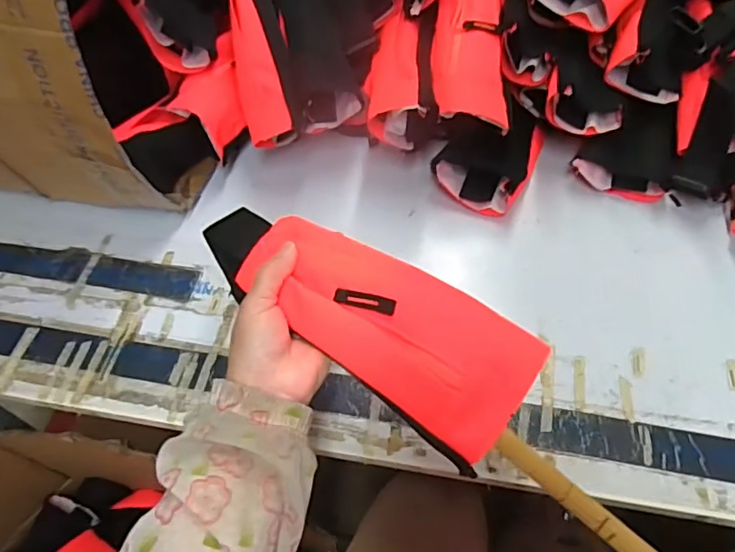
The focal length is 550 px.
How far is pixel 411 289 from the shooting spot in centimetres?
40.3

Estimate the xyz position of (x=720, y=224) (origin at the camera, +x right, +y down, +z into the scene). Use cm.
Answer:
(38.6, -5.6, 60.4)

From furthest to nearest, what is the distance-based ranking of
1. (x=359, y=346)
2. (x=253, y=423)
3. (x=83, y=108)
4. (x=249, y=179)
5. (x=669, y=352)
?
(x=249, y=179) → (x=669, y=352) → (x=83, y=108) → (x=359, y=346) → (x=253, y=423)

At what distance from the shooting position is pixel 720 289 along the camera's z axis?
561mm

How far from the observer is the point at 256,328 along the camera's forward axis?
0.39 metres

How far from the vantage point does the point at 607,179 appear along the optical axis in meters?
0.62

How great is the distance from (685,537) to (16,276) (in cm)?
81.2

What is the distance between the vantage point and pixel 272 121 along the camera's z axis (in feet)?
1.98

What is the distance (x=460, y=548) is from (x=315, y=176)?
1.452ft

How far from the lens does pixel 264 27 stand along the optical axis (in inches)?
23.66

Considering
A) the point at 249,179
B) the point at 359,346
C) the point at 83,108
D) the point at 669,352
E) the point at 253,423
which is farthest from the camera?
the point at 249,179

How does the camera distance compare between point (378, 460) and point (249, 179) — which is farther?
point (249, 179)

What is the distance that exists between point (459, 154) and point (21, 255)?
513mm

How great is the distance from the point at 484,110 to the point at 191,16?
32.7 cm

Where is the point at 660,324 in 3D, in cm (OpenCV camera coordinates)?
(28.8, 4.8, 54.3)

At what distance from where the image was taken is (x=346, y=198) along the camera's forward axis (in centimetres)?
66.3

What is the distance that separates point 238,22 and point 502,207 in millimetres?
354

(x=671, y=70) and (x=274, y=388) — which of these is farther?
(x=671, y=70)

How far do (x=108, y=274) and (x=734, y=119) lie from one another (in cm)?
67.4

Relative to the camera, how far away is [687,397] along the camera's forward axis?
50.4 cm

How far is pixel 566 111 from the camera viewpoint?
608mm

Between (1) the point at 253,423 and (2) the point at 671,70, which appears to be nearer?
(1) the point at 253,423

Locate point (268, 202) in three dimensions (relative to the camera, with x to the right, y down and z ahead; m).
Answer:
(-0.118, -0.088, 0.657)
